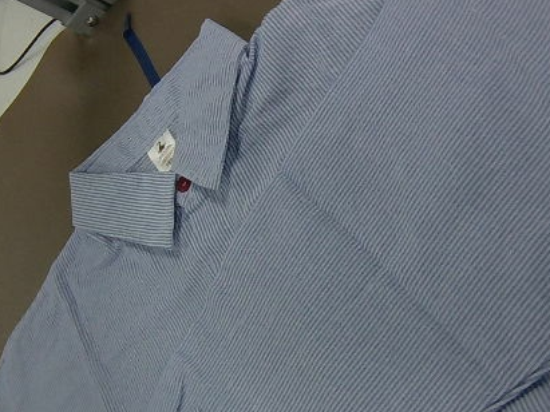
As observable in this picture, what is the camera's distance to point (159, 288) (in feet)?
1.414

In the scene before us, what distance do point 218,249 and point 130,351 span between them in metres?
0.105

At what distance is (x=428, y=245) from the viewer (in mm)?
321

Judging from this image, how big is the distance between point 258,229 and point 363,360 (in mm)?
105

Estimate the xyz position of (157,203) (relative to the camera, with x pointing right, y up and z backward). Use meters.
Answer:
(-0.083, 0.001, -0.441)

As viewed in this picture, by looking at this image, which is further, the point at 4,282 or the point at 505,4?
the point at 4,282

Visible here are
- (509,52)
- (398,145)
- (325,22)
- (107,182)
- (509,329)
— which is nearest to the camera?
(509,329)

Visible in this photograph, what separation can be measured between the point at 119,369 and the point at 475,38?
31.9 centimetres

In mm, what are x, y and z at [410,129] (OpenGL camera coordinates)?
(74, 42, -338)

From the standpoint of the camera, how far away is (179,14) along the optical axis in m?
0.461

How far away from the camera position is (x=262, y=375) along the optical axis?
36.8 cm

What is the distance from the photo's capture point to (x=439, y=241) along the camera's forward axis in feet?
1.045

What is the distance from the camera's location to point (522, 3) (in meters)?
0.310

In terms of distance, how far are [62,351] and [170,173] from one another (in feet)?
0.550

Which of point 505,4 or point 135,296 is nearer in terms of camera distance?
point 505,4

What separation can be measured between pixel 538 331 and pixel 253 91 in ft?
0.739

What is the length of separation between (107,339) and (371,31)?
0.925 feet

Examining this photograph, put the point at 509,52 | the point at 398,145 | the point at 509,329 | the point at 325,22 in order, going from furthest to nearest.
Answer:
the point at 325,22 → the point at 398,145 → the point at 509,52 → the point at 509,329

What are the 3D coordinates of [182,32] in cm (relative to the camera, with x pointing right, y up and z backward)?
(-6.7, 12.6, -45.8)

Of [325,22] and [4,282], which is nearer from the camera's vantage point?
[325,22]

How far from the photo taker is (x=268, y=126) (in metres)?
0.400

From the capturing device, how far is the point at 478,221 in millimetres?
308

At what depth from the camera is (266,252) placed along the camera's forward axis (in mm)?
379
